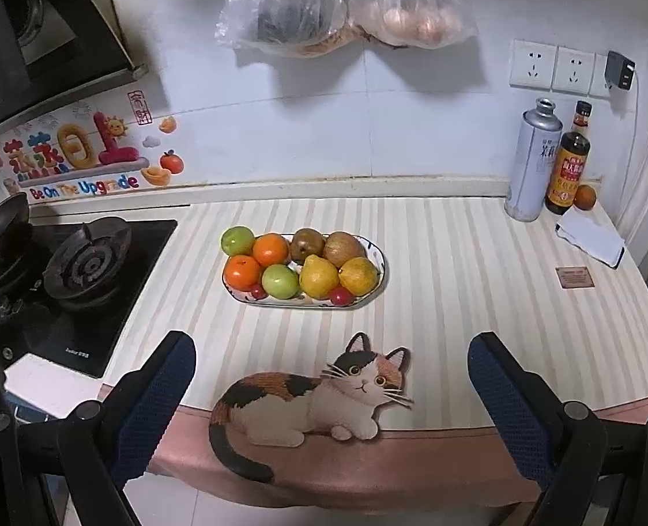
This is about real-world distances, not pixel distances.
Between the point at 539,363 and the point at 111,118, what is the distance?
0.954 m

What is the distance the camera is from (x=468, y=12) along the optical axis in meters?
0.376

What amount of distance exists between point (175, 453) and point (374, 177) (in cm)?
62.5

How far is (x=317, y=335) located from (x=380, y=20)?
18.57 inches

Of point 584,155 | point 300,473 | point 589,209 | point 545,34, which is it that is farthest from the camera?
point 589,209

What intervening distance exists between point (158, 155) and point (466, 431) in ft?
2.621

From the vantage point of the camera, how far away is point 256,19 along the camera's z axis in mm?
388

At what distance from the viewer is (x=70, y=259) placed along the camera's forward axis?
2.265 ft

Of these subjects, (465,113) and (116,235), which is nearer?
(465,113)

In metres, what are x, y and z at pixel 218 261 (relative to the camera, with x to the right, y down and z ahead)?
(-0.203, -0.002, 0.670)

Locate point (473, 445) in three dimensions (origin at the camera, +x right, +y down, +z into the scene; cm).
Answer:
(18.9, 23.8, 38.8)

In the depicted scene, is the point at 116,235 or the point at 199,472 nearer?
the point at 199,472

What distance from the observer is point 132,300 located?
24.40 inches

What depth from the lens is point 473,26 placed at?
0.394m

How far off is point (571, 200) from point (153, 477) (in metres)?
1.557

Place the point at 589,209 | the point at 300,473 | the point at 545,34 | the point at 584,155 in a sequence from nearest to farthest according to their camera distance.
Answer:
the point at 300,473 < the point at 545,34 < the point at 584,155 < the point at 589,209

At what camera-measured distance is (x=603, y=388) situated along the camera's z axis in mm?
388

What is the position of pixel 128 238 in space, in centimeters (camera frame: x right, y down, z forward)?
(-41.2, -4.5, 67.2)

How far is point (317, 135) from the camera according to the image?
0.663 m

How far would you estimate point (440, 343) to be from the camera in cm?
50.0

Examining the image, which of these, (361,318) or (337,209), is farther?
(337,209)

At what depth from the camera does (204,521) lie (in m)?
0.946

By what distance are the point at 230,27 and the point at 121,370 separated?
0.562m
